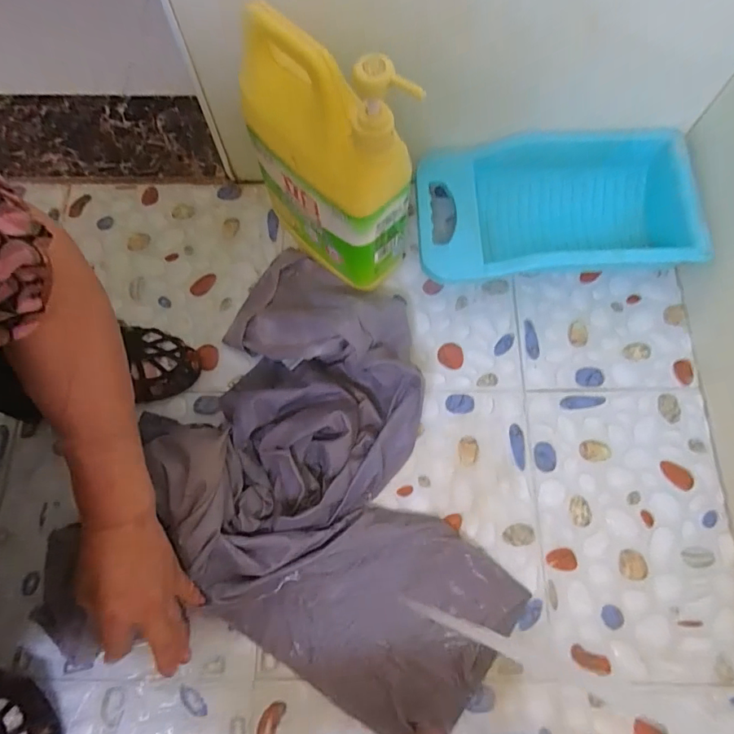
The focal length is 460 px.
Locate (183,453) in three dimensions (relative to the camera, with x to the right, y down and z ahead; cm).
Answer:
(-17.4, 8.2, 43.5)

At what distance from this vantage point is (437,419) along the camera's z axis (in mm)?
539

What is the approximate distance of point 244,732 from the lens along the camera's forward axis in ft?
1.44

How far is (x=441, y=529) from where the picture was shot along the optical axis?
48.6 cm

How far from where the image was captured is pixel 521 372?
558mm

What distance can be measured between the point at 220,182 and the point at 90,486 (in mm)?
455

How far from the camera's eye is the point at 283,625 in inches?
18.52

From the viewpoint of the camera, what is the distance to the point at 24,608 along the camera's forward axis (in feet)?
1.58

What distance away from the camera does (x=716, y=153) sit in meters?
0.56

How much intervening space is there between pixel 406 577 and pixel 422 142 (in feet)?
1.97

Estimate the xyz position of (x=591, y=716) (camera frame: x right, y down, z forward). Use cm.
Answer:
(21.8, 34.1, 44.0)

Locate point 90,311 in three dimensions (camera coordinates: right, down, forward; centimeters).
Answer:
(-19.2, -3.8, 32.1)

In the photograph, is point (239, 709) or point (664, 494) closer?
point (239, 709)

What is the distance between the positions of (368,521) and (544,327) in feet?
1.05

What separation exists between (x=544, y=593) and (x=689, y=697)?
6.16 inches

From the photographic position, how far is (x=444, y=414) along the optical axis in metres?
0.54

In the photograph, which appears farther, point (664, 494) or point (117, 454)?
point (664, 494)

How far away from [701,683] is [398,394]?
408mm

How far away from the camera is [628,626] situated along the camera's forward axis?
461 mm

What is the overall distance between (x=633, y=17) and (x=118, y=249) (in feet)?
2.21

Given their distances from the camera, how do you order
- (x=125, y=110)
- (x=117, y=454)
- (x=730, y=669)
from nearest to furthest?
(x=117, y=454) < (x=730, y=669) < (x=125, y=110)

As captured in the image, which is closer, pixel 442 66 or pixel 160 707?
pixel 160 707

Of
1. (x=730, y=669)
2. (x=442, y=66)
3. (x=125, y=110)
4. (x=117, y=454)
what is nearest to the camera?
(x=117, y=454)
